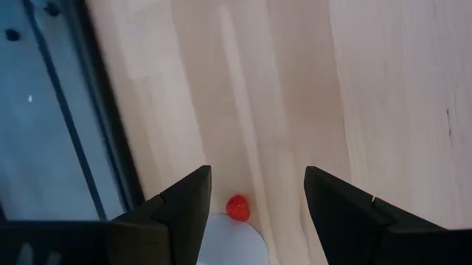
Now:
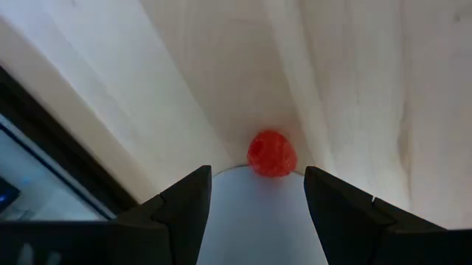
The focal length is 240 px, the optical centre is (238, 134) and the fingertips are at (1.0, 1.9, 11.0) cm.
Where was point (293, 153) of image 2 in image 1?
[248, 211]
